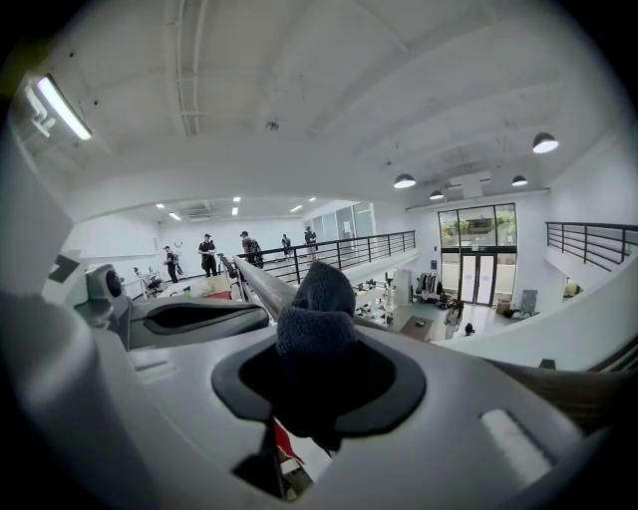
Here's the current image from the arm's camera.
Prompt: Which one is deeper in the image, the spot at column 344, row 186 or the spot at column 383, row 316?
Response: The spot at column 383, row 316.

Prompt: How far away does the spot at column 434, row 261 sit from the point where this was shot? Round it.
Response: About 6.3 m.

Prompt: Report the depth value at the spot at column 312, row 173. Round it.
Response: About 3.4 m.

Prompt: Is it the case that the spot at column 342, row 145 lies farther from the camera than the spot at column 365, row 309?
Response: Nope.

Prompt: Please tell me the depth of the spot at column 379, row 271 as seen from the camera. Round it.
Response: About 4.7 m.

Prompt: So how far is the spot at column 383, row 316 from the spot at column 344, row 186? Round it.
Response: About 4.9 m.

